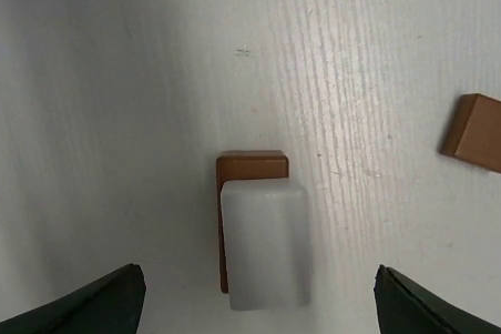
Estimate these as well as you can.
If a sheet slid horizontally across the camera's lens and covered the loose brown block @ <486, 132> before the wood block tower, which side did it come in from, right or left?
right
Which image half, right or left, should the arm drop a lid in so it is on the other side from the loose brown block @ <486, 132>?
left
